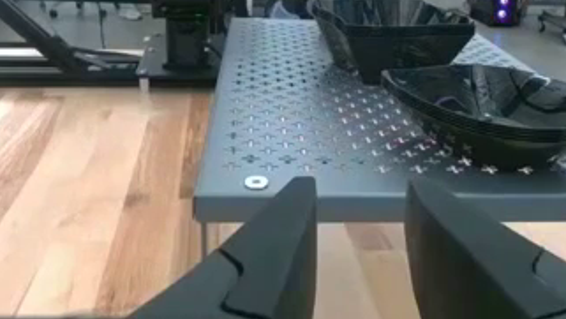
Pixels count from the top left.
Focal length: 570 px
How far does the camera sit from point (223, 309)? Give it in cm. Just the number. 6.2
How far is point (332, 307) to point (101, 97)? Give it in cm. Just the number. 45.6
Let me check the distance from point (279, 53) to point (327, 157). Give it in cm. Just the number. 16.8
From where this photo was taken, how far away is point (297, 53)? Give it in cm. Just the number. 39.9
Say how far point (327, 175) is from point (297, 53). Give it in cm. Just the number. 18.5
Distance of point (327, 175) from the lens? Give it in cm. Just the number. 23.3
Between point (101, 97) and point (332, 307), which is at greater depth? point (101, 97)
